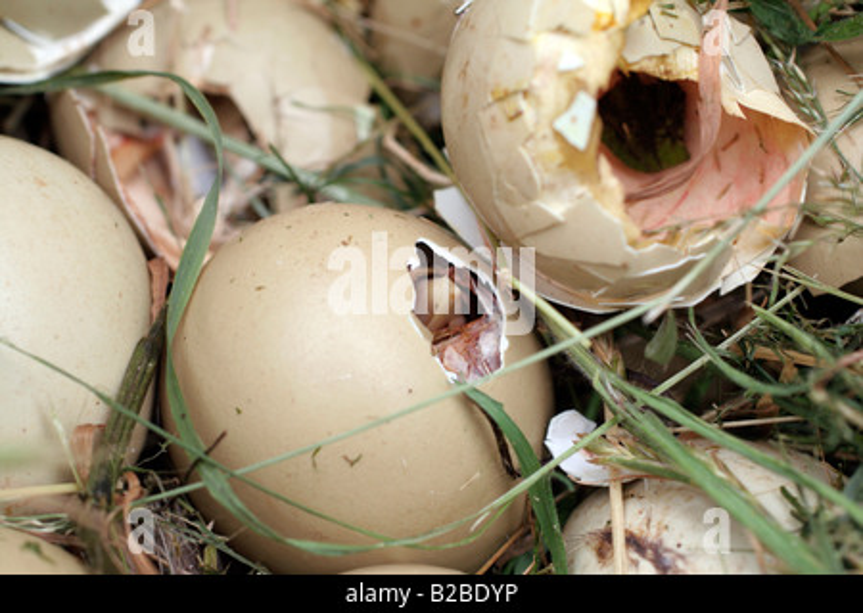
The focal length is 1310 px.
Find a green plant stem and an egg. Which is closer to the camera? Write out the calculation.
Green plant stem: pixel (227, 142), depth ≈ 15.4 cm
Egg: pixel (344, 372), depth ≈ 12.1 cm
Comparison: 12.1 < 15.4
Closer: egg
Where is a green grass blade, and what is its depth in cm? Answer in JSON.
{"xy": [528, 470], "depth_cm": 12.6}
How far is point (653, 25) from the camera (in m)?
0.121
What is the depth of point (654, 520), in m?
0.124
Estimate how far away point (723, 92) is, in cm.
12.3
